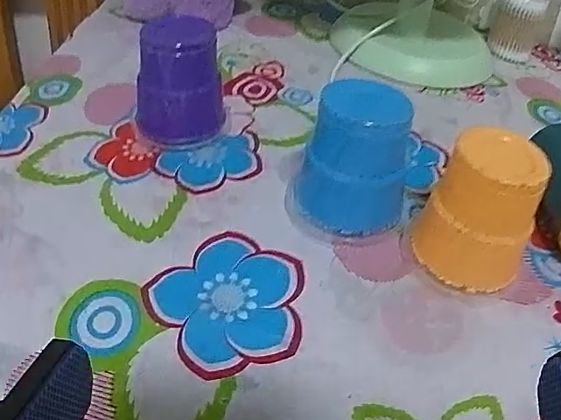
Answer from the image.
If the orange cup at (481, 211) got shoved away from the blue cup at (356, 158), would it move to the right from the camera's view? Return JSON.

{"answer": "yes"}

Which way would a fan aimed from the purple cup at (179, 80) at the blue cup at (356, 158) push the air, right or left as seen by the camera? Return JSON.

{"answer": "right"}

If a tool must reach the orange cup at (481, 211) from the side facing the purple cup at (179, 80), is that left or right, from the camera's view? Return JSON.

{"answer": "left"}

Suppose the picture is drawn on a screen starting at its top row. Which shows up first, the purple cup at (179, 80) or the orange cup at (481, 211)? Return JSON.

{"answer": "the purple cup"}

